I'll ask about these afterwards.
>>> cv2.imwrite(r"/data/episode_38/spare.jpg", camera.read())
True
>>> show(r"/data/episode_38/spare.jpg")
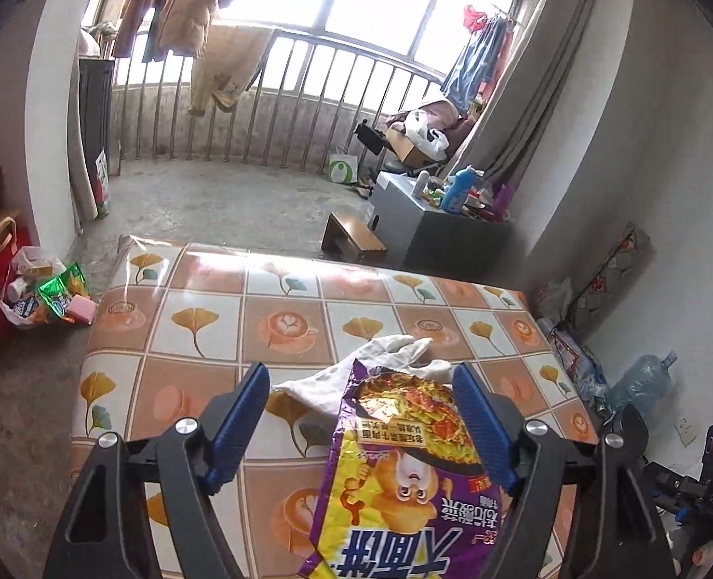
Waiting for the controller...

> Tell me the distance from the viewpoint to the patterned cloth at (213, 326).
approximately 297 millimetres
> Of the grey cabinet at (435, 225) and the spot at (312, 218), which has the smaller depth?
the grey cabinet at (435, 225)
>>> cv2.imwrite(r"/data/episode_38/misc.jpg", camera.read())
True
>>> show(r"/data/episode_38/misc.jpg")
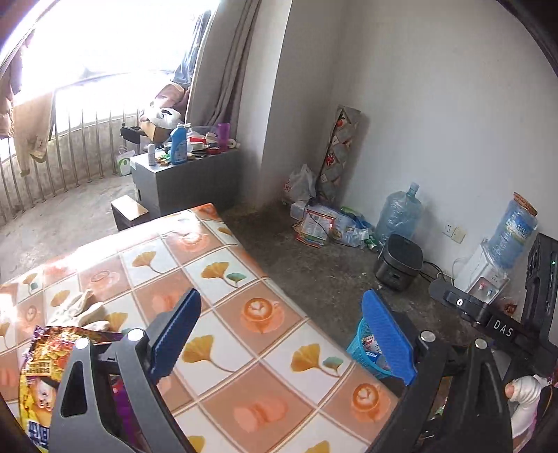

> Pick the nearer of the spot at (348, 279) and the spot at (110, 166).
the spot at (348, 279)
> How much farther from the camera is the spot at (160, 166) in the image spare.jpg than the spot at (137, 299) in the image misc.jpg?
1380 millimetres
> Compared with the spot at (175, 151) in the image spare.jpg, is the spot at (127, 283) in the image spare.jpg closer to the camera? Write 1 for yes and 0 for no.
1
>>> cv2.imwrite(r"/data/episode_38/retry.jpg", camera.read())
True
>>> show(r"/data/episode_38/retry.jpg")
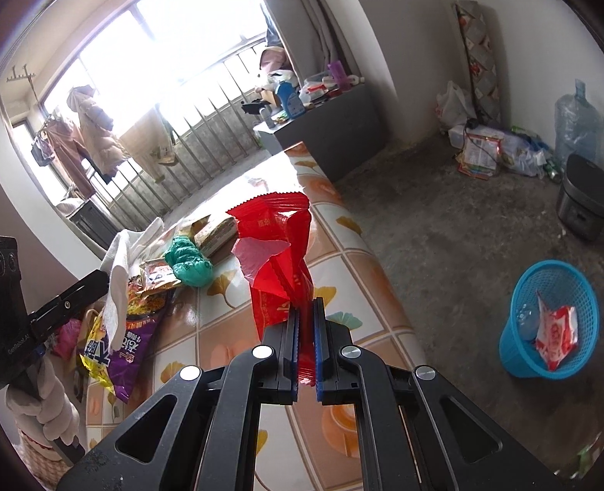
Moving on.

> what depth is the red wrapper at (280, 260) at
approximately 115 millimetres
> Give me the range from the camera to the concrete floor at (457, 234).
approximately 701 millimetres
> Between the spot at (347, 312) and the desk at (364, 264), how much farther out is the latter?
approximately 44 millimetres
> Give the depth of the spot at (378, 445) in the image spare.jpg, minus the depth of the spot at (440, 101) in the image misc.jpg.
-693 millimetres
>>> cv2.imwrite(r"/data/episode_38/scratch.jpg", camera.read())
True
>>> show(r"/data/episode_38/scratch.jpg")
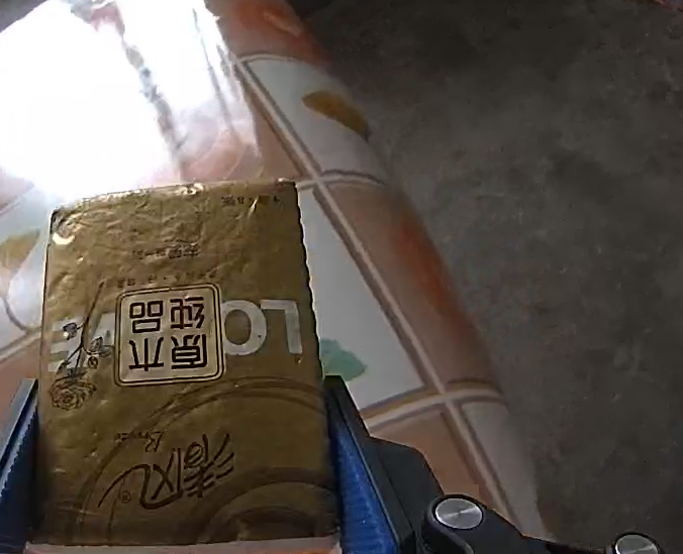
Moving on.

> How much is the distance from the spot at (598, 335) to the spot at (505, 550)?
approximately 643 millimetres
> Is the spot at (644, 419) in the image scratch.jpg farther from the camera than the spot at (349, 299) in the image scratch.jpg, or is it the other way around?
the spot at (644, 419) in the image scratch.jpg
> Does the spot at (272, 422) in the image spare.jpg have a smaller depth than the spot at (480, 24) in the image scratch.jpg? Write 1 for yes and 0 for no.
1
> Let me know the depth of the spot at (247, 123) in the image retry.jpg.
approximately 2109 millimetres
